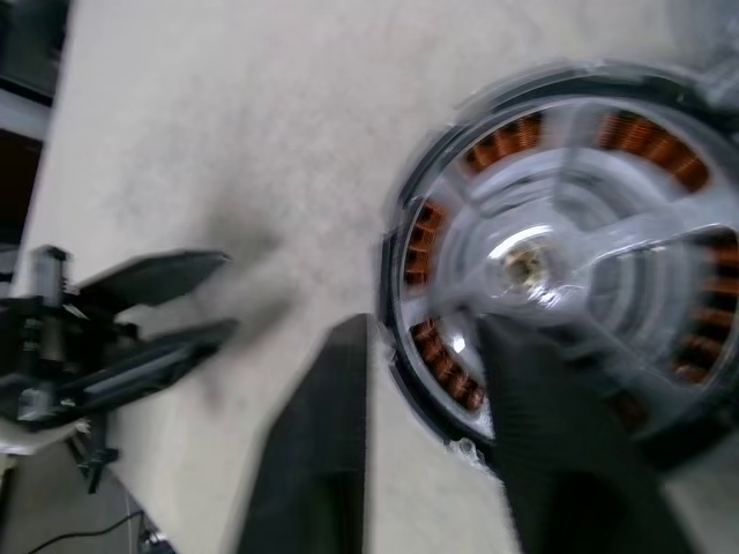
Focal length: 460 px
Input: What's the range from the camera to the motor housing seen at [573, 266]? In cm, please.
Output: 10.3 centimetres
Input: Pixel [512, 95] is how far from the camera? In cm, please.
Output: 10.6 centimetres
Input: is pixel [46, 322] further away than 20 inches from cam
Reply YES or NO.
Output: NO
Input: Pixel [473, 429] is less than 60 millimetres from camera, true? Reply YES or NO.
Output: NO
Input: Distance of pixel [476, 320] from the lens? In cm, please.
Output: 10.9 centimetres
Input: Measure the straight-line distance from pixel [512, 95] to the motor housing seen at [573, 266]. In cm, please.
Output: 4.2 centimetres
